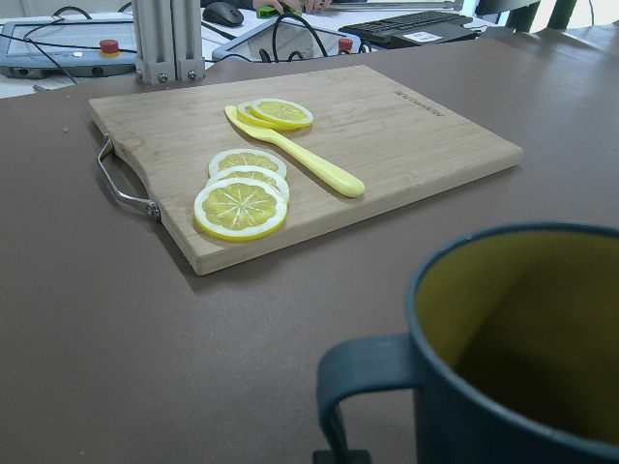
[request] what depth is the spot at (110, 361) at
Reply in plain English.
[reply] I'd say 219 mm.
[request] what depth is the spot at (430, 15) at
Reply in plain English.
[reply] I'd say 1267 mm.
[request] what depth is the spot at (171, 30) at
Reply in plain English.
[reply] I'd say 453 mm.
[request] what depth is the spot at (549, 448) at
Reply in plain English.
[reply] I'd say 77 mm.
[request] what depth is the spot at (12, 329) at
Reply in plain English.
[reply] I'd say 227 mm.
